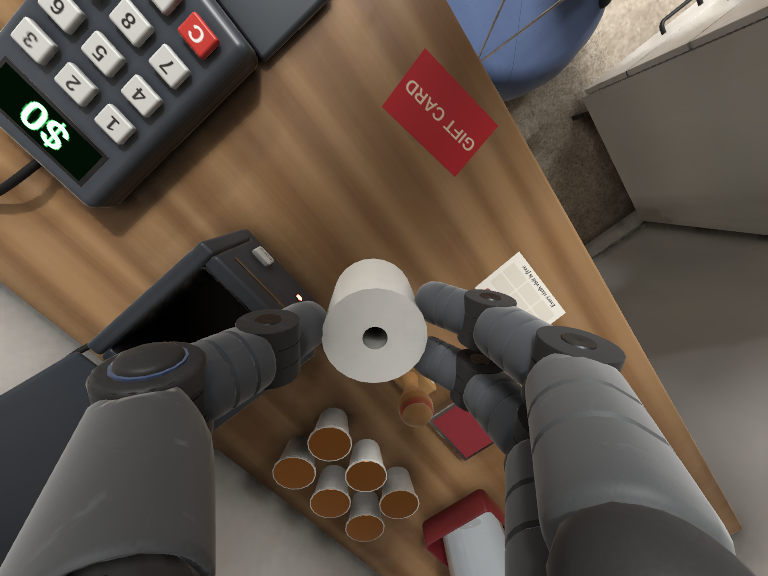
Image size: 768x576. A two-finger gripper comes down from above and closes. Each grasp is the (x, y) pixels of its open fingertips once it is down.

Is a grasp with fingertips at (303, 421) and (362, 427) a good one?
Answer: Yes

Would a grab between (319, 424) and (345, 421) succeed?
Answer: No

